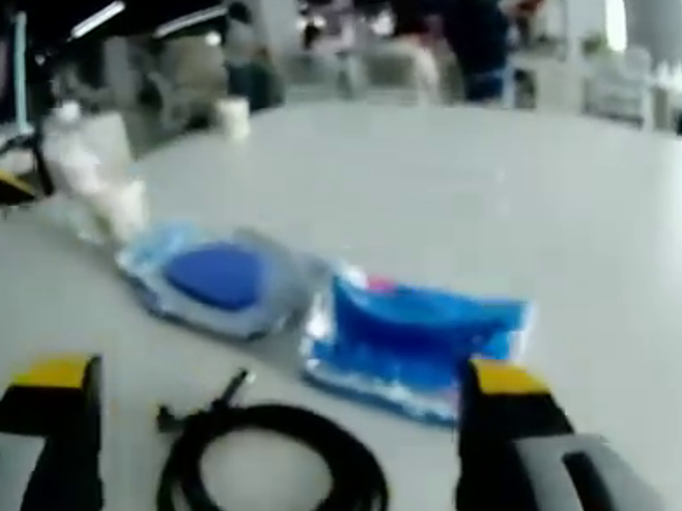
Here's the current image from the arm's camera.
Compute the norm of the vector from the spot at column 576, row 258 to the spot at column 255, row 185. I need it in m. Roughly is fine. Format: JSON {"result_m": 0.43}
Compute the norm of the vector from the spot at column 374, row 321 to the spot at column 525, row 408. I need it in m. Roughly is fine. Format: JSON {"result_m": 0.16}
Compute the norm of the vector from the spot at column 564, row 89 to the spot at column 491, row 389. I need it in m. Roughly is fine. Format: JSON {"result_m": 3.17}
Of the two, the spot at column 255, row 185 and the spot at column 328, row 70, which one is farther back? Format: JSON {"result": "spot at column 328, row 70"}
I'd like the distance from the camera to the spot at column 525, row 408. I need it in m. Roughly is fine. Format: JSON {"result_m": 0.08}
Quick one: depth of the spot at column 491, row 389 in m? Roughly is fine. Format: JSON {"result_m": 0.09}
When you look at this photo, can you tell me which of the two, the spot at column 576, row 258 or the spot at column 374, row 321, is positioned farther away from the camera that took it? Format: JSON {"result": "spot at column 576, row 258"}
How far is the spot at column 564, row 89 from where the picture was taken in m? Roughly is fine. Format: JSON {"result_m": 2.37}
